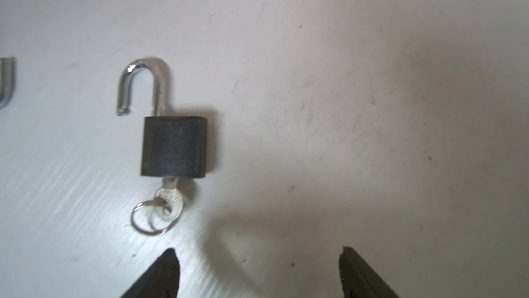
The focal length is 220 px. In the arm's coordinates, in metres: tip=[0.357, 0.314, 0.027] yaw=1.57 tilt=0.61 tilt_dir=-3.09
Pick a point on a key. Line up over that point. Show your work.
Key: pixel (170, 204)
Going straight down, the gripper lands at: (258, 245)
Error right in the image ≈ -0.047 m
Error up in the image ≈ 0.019 m
Image right, in the arm's axes = (cos(yaw), sin(yaw)) = (cos(1.57), sin(1.57)) = (0.001, 1.000)
Image up, in the arm's axes = (-sin(yaw), cos(yaw)) = (-1.000, 0.001)
Move = error right · image right + error up · image up = -0.047 · (0.001, 1.000) + 0.019 · (-1.000, 0.001) = (-0.019, -0.047) m
Target = tip + move = (0.357, 0.314) + (-0.019, -0.047) = (0.338, 0.267) m
Length of the move = √((-0.019)² + (-0.047)²) = 0.051 m
Already lined up (within 0.02 m)? 0.051 ≥ 0.02, so no
